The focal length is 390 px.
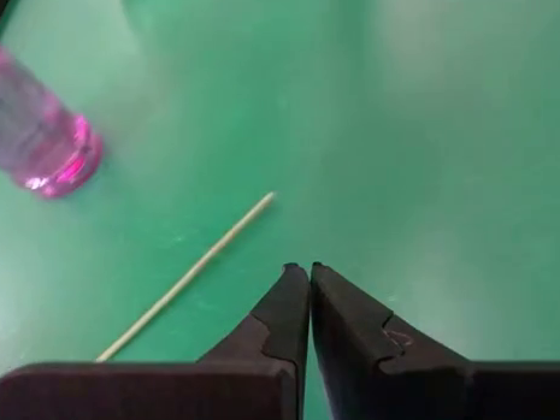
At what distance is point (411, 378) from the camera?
0.046 m

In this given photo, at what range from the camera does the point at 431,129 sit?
24.6 centimetres

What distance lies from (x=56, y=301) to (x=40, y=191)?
0.079 metres

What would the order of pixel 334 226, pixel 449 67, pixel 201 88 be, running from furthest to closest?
1. pixel 201 88
2. pixel 449 67
3. pixel 334 226

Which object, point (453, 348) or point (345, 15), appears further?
point (345, 15)

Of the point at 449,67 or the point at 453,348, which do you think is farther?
the point at 449,67

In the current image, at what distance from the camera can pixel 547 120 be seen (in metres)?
0.234

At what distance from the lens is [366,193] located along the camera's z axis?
236mm

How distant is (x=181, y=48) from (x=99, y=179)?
0.425ft

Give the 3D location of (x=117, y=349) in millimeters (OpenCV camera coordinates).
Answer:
(-95, 82, 225)

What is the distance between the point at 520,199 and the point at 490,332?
0.252 ft

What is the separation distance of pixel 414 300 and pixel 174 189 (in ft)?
0.546

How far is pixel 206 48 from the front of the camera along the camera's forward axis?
12.48 inches

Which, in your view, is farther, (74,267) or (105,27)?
(105,27)

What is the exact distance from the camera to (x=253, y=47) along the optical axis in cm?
30.7

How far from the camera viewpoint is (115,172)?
28.1cm

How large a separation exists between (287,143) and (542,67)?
170 millimetres

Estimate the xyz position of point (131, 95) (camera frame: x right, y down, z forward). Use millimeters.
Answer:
(-119, -92, 312)

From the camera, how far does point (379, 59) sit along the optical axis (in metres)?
0.277

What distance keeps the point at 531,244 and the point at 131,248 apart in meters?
0.234

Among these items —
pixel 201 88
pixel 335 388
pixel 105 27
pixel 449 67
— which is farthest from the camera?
pixel 105 27

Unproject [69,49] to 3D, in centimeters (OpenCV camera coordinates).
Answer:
(-19.4, -14.7, 35.3)

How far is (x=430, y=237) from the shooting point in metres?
0.218
